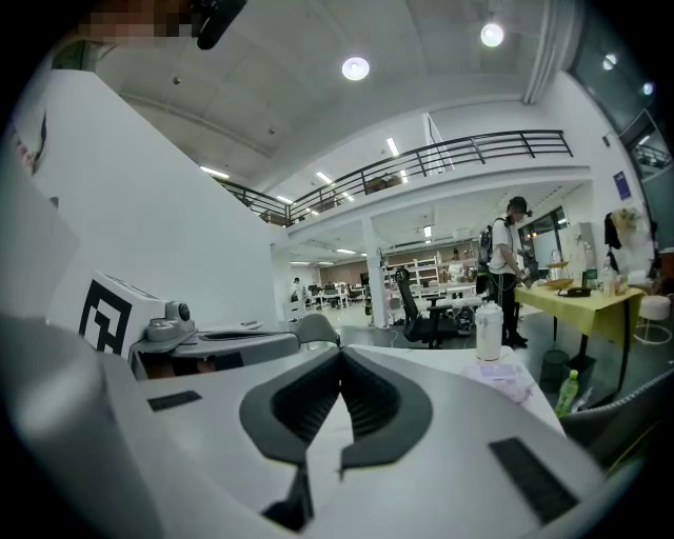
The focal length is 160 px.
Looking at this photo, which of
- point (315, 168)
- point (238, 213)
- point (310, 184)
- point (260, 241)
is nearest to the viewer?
point (238, 213)

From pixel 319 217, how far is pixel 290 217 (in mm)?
1455

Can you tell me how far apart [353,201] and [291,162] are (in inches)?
118.43

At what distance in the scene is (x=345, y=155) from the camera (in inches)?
187.92

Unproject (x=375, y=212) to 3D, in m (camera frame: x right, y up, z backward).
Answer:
(0.719, 1.186, -3.126)

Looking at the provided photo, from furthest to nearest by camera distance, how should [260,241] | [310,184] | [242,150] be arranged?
[310,184], [242,150], [260,241]

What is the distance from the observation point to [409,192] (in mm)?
2751

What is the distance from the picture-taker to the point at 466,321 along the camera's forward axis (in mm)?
2042

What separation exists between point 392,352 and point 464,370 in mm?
342

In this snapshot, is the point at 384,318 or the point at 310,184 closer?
the point at 384,318

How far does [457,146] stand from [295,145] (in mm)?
4343

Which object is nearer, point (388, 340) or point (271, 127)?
point (388, 340)

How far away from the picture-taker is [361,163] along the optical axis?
205.28 inches

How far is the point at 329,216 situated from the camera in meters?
3.597

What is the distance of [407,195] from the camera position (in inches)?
110.48

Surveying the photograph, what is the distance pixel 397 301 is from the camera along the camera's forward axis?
10.354ft

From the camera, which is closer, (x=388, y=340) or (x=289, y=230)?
(x=388, y=340)

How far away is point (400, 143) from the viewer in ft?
13.907

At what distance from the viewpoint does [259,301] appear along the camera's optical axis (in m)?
1.880

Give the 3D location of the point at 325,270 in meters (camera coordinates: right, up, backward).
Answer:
(-0.499, -0.011, -5.456)

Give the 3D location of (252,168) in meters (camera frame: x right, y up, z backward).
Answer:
(-3.271, 3.744, -4.889)

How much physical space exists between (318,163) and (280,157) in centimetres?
133.5

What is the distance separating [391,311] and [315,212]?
3.345m
